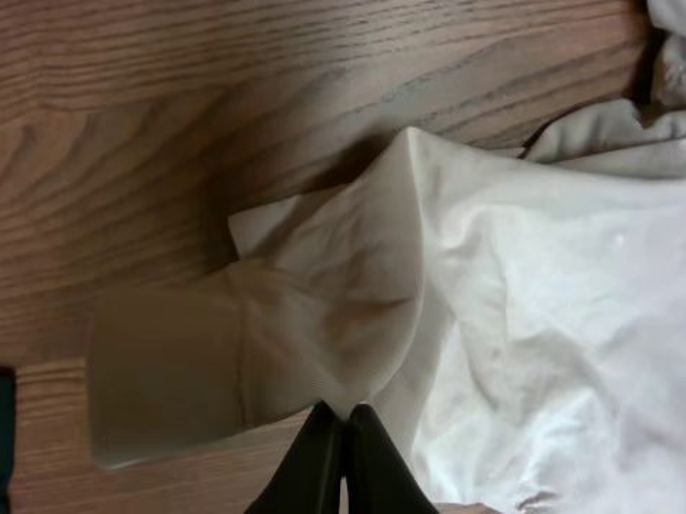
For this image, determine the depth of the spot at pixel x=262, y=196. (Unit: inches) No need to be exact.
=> 9
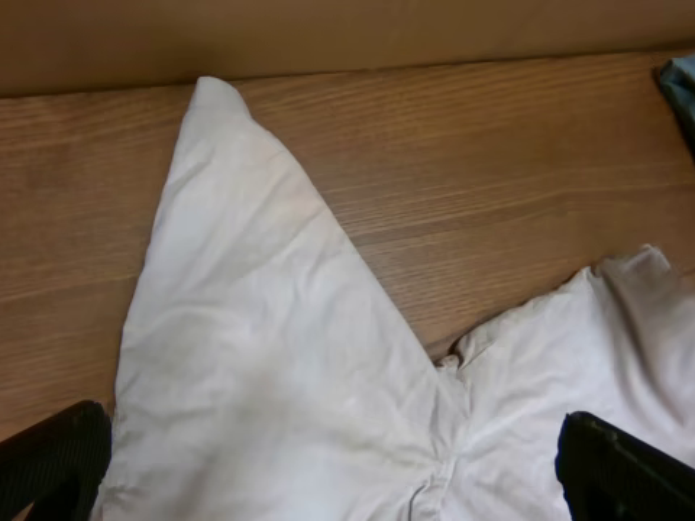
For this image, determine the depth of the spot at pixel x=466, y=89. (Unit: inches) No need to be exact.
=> 19
